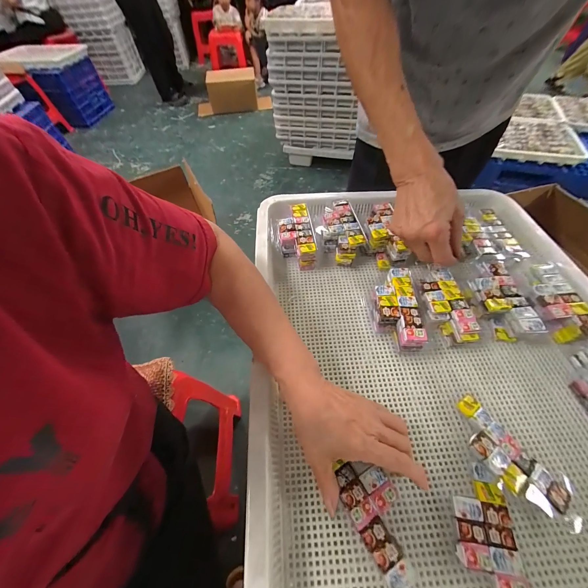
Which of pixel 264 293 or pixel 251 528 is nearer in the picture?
pixel 251 528

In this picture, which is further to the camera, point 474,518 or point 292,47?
point 292,47

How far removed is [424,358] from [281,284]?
24.1 cm

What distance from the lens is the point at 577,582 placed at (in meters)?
0.232

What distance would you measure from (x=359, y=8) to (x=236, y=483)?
3.673ft

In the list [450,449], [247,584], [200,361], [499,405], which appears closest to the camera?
[247,584]

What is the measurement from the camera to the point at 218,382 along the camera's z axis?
1049mm

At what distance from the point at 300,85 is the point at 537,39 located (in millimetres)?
1402

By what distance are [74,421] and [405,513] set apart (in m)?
0.308

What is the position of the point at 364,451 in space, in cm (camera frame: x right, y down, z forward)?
(6.4, 14.3, 23.5)

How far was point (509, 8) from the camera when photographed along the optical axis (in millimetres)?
331

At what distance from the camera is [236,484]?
84.6 centimetres

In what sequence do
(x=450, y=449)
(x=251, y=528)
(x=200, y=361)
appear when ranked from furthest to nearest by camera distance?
(x=200, y=361)
(x=450, y=449)
(x=251, y=528)

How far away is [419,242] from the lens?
0.344 m

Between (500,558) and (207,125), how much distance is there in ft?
9.005

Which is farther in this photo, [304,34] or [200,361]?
[304,34]

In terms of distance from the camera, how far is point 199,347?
1145 mm

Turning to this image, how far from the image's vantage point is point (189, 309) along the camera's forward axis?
124.1cm

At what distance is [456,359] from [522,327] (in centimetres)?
8.7

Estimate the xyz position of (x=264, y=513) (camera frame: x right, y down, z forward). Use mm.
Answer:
(-26, 195, 230)

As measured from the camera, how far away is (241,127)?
2183 millimetres

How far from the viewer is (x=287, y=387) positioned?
0.265 m

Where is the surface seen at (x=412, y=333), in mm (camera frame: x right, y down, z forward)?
(149, 50, 325)
